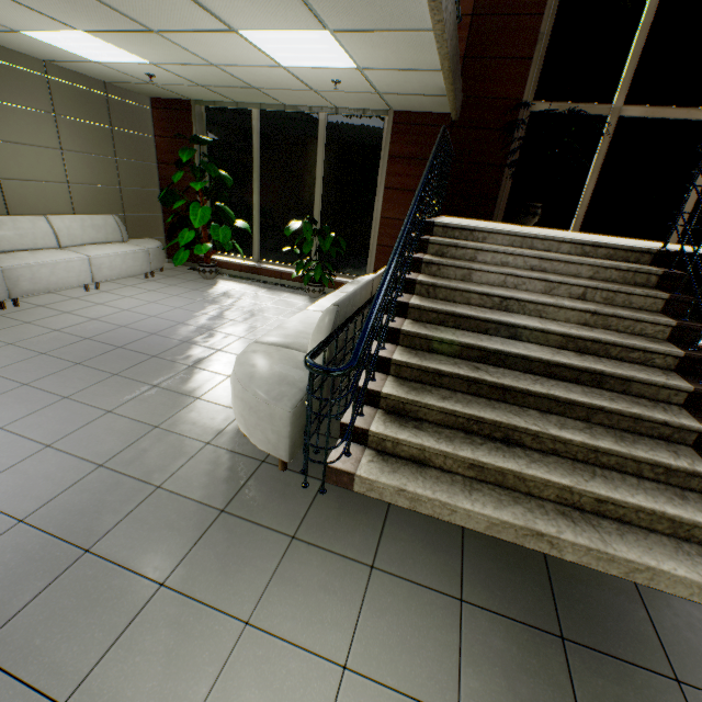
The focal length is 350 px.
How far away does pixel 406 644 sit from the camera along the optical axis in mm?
1683

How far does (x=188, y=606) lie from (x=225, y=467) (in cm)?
96

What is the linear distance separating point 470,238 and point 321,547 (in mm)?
3538

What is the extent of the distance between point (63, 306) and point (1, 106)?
2898 mm

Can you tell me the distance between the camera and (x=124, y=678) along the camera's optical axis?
4.80ft

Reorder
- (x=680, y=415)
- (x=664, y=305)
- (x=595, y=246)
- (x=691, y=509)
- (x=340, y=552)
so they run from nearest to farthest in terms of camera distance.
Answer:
1. (x=340, y=552)
2. (x=691, y=509)
3. (x=680, y=415)
4. (x=664, y=305)
5. (x=595, y=246)

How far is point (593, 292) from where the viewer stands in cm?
339

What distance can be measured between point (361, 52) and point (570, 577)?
4.87 m

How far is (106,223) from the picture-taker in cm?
660

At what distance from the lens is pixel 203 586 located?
5.99 ft

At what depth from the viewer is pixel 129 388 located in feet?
11.2

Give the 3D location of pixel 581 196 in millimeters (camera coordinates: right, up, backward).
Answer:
(3726, 2487, -5664)

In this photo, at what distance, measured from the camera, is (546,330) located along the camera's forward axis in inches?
121

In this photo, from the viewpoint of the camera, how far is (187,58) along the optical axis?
447 centimetres

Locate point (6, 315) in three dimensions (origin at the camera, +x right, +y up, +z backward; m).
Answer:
(-4.58, 0.47, -4.66)

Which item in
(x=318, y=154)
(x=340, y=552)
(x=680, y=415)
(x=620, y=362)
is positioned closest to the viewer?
(x=340, y=552)

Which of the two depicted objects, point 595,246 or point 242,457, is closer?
point 242,457

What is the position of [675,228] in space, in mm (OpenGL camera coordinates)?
(3270, 1234, -3541)

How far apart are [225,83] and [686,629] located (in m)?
7.63

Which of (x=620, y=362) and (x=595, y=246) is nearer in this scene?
(x=620, y=362)

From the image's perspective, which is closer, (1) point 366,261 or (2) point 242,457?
(2) point 242,457

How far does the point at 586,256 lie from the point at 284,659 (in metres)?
4.34

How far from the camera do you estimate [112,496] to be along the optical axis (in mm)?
2268
